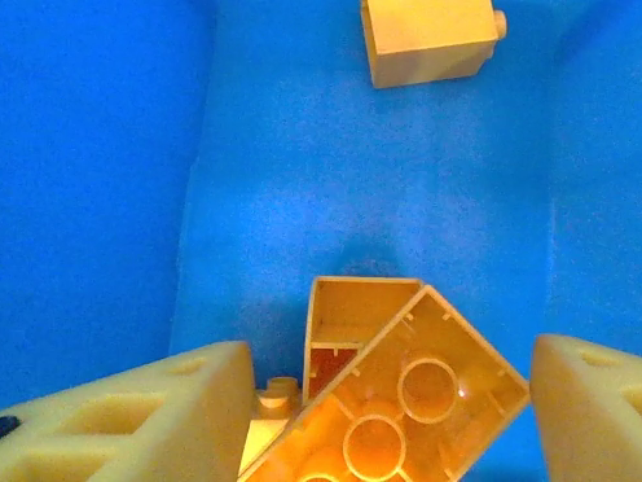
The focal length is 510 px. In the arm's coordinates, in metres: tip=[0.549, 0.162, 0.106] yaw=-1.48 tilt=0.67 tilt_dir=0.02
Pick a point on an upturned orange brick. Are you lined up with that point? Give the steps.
Upturned orange brick: pixel (412, 398)
Where the gripper would land if lowered vertically: (389, 353)
Gap right in the image ≈ 0.005 m
Gap up in the image ≈ -0.010 m
Image right, in the arm's axes = (cos(yaw), sin(yaw)) = (cos(-1.48), sin(-1.48)) = (0.091, -0.996)
Image up, in the arm's axes = (-sin(yaw), cos(yaw)) = (0.996, 0.091)
Move = gap right * image right + gap up * image up = 0.005 * (0.091, -0.996) + (-0.010) * (0.996, 0.091) = (-0.010, -0.006) m
Target = tip + move = (0.549, 0.162) + (-0.010, -0.006) = (0.539, 0.156) m
Length of the move = sqrt((-0.010)^2 + (-0.006)^2) = 0.012 m
Lined up (within 0.02 m)? 0.012 < 0.02, so yes
